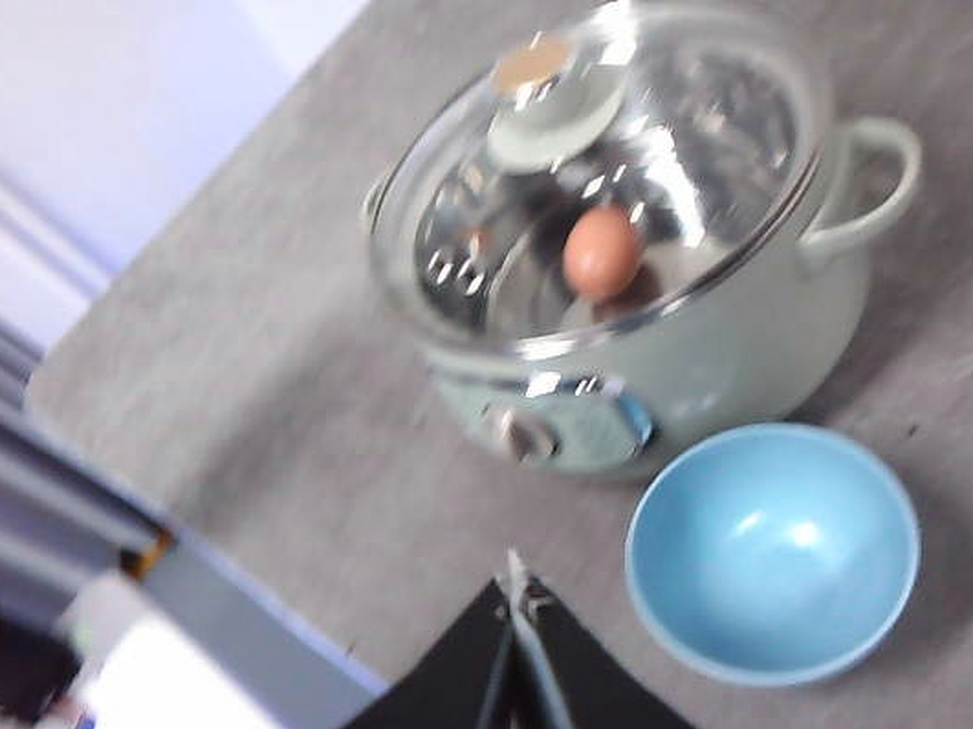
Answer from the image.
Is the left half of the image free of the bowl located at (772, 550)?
Yes
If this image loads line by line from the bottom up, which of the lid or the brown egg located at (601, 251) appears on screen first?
The brown egg
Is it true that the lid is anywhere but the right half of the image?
No
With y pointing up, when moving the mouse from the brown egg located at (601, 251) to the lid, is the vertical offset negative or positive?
Positive
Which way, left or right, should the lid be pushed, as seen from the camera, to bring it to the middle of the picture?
Left
